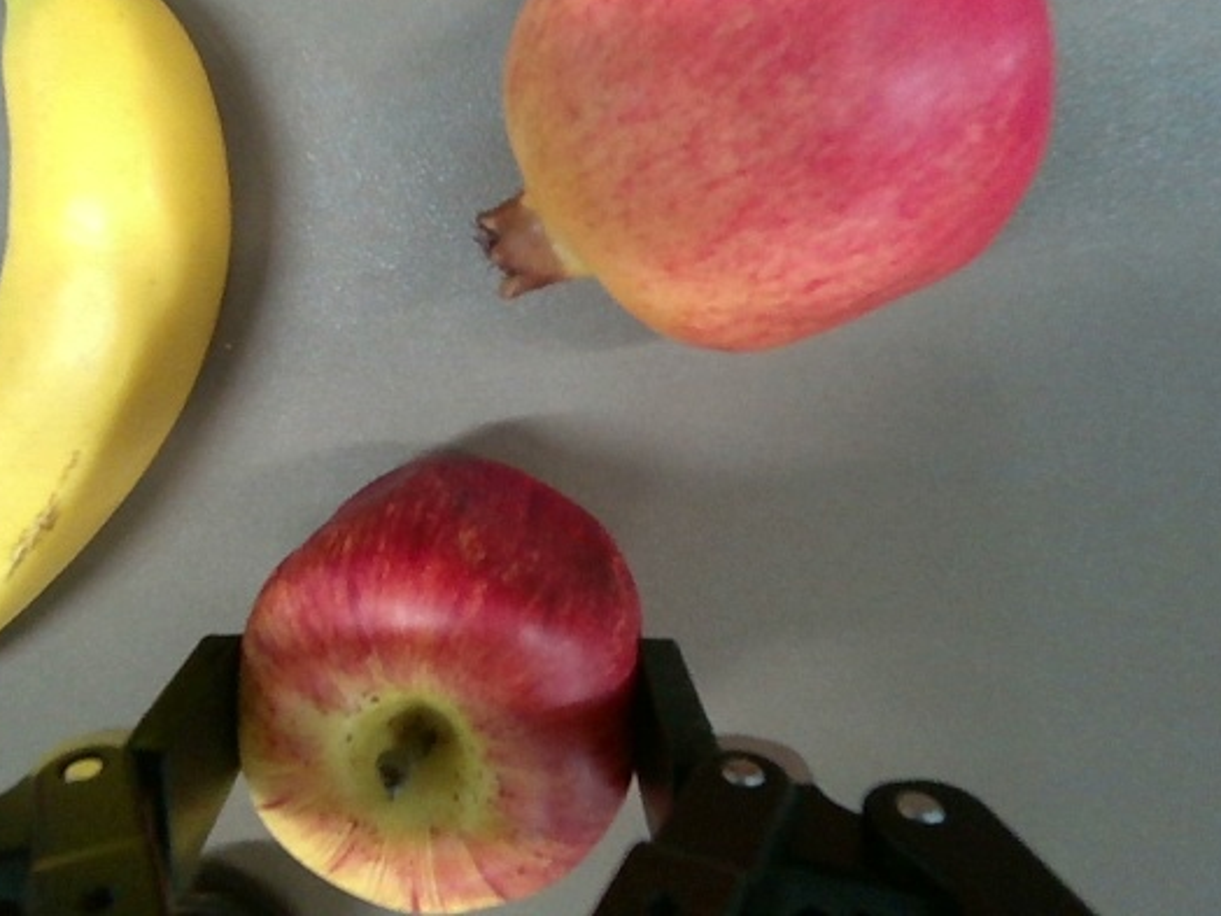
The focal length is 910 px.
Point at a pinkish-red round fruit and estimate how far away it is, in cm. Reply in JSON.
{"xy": [779, 75], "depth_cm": 10.5}
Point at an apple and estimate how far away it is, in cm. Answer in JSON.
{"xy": [436, 672], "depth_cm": 13.4}
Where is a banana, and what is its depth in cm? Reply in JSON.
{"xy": [71, 397], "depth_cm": 16.5}
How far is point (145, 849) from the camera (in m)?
0.090
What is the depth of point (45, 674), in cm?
22.1
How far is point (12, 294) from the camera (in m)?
0.166
